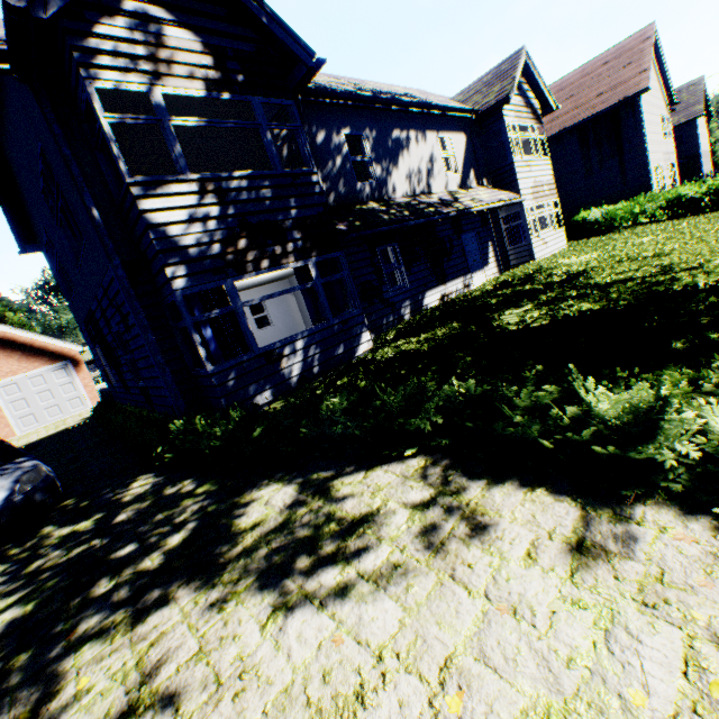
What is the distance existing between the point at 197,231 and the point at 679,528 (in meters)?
7.69

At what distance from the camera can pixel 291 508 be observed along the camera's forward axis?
4.15m

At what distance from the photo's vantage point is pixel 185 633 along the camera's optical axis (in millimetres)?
2875

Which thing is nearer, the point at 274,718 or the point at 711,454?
the point at 274,718

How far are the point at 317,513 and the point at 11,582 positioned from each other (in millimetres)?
4247

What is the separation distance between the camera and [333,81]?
46.0 feet

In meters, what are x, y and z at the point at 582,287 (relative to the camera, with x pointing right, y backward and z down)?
(5.85, -9.43, -1.90)

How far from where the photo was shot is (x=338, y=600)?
9.21ft

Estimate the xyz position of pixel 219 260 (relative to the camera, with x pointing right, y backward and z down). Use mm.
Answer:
(-2717, -6984, -1932)

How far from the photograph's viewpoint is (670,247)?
11867 millimetres

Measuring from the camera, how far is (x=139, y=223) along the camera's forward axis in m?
6.41

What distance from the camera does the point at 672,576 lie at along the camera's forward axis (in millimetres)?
2355

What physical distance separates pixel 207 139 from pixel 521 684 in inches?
746

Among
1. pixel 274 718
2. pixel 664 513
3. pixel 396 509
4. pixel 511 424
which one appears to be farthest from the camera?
pixel 511 424

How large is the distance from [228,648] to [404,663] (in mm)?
1332

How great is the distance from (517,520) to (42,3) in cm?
886

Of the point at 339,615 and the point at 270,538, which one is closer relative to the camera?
the point at 339,615

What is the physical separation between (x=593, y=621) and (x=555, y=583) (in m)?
0.30

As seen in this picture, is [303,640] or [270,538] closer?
[303,640]

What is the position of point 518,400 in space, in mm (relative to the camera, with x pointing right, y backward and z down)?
(1719, -3887, 443)

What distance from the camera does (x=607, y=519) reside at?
9.48ft

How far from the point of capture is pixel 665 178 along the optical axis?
25.0 meters

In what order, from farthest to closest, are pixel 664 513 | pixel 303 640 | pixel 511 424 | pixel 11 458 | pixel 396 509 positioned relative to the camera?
pixel 11 458, pixel 511 424, pixel 396 509, pixel 664 513, pixel 303 640
